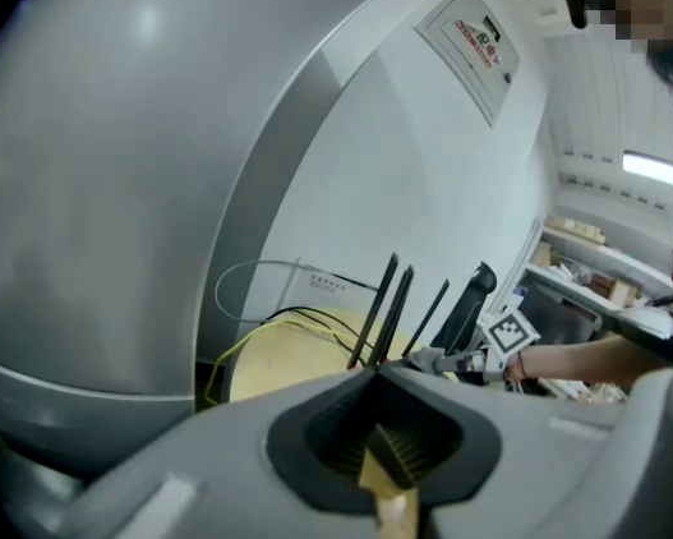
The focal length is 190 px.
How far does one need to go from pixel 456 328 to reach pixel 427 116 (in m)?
1.07

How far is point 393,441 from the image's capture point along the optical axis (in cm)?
7.9

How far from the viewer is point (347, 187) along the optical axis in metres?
0.48

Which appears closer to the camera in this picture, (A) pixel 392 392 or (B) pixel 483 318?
(A) pixel 392 392

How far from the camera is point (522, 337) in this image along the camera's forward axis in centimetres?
20.5

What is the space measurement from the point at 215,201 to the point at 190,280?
7.0cm

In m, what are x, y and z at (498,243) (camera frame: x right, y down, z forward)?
(1.205, -0.208, 1.141)

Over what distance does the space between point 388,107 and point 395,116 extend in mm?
30

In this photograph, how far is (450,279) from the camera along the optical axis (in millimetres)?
738

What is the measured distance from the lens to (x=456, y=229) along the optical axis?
25.27 inches

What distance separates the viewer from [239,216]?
1.419 ft

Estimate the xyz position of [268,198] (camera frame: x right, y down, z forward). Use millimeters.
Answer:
(-161, -166, 437)

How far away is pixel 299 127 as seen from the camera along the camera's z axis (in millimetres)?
390

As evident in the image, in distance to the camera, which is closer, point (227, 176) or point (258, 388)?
point (227, 176)

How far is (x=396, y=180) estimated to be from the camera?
1.656 feet

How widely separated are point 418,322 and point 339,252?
504 mm

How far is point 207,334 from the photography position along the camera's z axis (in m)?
0.52

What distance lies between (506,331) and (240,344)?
43.3 cm

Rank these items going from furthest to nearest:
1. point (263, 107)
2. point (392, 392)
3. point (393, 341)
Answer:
point (393, 341)
point (263, 107)
point (392, 392)

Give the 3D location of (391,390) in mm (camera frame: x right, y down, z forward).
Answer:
(26, 61, 84)

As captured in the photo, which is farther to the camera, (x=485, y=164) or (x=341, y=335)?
(x=485, y=164)

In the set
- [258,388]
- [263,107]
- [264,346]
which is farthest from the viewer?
[264,346]

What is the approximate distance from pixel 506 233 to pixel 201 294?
174.5 centimetres
